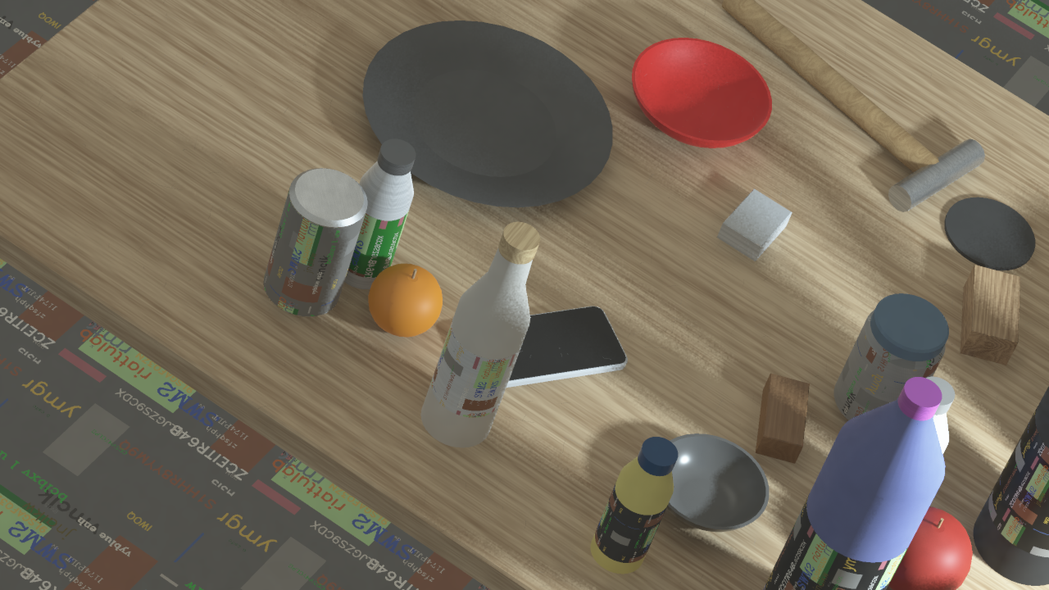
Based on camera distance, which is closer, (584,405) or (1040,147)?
(584,405)

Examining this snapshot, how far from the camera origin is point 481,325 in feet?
9.514

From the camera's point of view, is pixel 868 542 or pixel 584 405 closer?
pixel 868 542

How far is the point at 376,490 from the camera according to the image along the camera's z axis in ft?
9.701

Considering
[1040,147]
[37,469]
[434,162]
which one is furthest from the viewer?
[37,469]

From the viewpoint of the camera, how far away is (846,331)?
320.2cm

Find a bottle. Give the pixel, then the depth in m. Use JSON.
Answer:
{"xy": [867, 497], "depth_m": 2.769}

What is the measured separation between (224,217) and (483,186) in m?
0.238

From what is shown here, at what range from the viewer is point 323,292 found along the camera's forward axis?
3.034 metres

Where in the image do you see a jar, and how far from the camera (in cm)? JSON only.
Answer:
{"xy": [891, 353], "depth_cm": 305.5}

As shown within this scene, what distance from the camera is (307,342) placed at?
3040 millimetres

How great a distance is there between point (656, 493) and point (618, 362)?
0.237 meters

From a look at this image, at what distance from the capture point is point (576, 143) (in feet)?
10.700

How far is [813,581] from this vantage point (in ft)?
9.363

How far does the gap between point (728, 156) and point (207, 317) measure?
0.552 meters

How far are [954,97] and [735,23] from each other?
220 millimetres

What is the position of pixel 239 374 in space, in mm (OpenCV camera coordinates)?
(-236, 66, 2998)

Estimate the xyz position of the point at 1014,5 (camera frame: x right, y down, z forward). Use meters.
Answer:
(0.666, -0.394, 4.919)

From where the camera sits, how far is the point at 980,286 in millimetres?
3235
